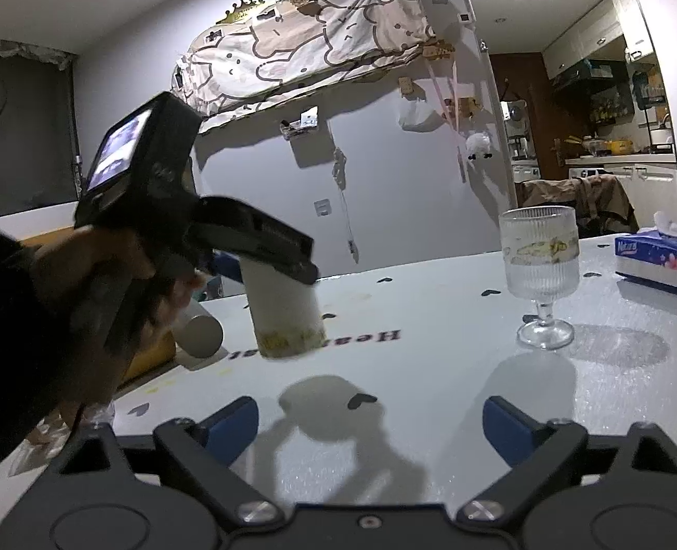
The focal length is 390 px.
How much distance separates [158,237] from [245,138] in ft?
4.191

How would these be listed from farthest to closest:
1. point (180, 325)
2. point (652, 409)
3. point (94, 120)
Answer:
point (94, 120) → point (180, 325) → point (652, 409)

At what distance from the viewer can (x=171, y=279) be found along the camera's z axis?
0.717 ft

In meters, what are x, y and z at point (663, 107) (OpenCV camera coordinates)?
(1.864, -1.054, 1.508)

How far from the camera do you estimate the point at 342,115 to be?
1268 millimetres

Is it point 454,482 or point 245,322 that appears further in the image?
point 245,322

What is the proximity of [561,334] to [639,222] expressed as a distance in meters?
2.171

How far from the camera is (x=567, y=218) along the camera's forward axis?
0.278 metres

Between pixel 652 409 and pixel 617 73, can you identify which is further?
pixel 617 73

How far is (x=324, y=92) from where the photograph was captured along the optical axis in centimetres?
125.7

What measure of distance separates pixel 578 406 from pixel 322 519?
0.785ft

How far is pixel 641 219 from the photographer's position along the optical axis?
5.738ft

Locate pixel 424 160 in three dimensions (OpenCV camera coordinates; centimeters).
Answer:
(28.4, -39.3, 125.6)

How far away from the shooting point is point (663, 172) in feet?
4.763

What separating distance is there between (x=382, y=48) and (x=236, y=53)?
0.544 m

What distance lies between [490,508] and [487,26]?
2.996 metres

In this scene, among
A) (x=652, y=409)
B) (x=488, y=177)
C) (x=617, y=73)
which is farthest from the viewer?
(x=617, y=73)

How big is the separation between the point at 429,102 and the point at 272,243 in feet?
3.895

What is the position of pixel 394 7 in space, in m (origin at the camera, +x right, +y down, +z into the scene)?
(0.169, -0.932, 1.096)

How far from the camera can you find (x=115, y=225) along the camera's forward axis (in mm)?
182

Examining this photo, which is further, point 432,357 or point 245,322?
point 245,322

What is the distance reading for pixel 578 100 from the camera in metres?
2.762

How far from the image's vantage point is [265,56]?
4.045 feet
